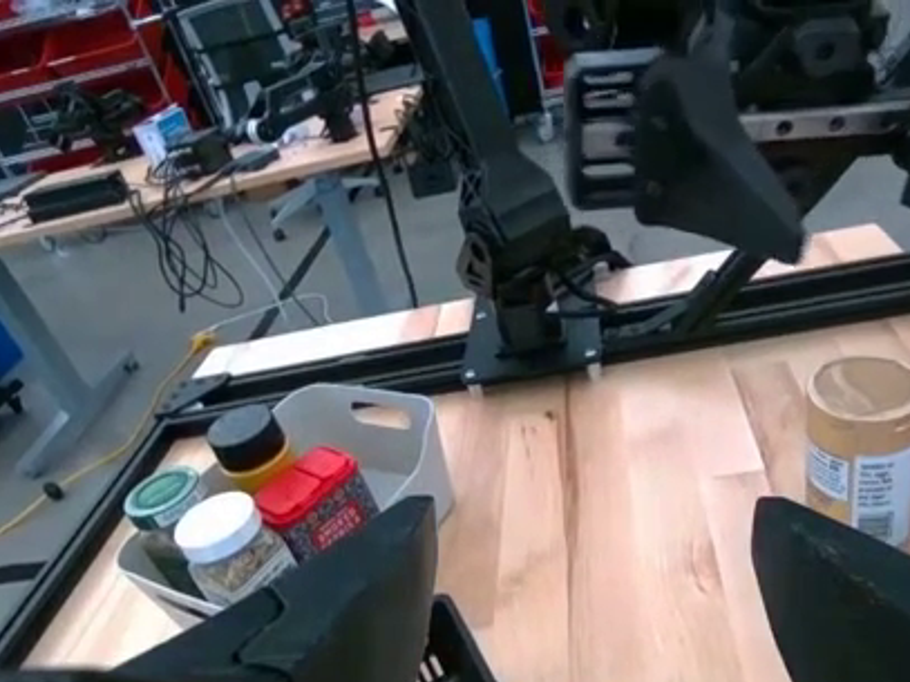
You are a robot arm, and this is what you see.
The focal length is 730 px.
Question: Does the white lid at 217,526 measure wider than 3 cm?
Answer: yes

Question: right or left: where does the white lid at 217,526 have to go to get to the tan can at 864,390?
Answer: right

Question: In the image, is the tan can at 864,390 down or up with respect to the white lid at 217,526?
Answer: up

